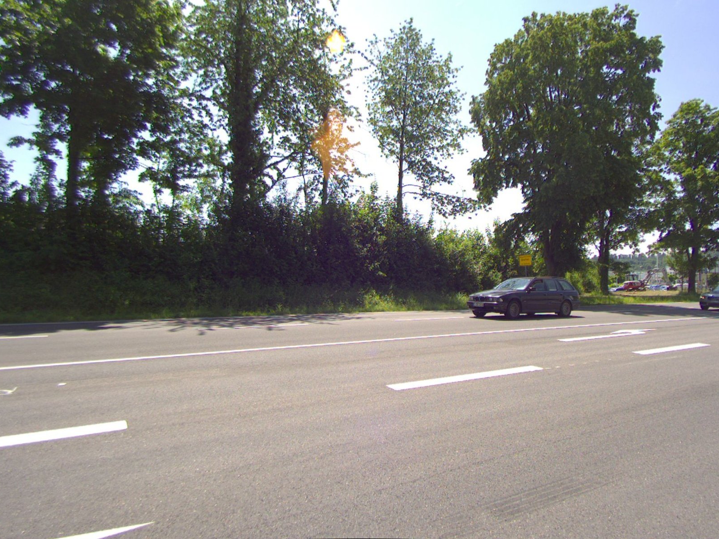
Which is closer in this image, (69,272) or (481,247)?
(69,272)

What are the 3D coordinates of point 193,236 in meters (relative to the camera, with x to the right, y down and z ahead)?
(-7.17, -1.38, 19.31)

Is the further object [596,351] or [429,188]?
[429,188]

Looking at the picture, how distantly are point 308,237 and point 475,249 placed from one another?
13629 mm

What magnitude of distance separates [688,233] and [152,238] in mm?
44383

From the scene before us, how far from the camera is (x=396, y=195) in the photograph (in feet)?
90.5

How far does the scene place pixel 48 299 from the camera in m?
15.2

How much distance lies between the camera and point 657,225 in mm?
45539

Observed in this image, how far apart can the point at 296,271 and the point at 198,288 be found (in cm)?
495

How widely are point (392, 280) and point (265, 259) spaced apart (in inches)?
298

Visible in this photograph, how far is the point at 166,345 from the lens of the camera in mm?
8166

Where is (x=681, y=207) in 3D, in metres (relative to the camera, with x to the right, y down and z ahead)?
(27.81, -5.14, 37.89)

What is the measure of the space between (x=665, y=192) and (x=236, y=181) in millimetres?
43401

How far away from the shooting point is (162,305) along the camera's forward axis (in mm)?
16745

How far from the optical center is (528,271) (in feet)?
115

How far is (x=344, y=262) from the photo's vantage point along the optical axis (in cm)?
2354

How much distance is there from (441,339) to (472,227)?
25.8 m

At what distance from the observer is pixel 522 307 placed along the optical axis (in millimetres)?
15376

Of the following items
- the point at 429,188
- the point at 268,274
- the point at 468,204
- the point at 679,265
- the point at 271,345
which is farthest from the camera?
the point at 679,265

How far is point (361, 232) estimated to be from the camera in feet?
82.0

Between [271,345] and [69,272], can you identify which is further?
[69,272]

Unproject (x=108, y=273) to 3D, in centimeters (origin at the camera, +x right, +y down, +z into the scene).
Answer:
(-963, 14, 1709)

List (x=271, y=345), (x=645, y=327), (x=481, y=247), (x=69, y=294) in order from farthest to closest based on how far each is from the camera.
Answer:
(x=481, y=247)
(x=69, y=294)
(x=645, y=327)
(x=271, y=345)
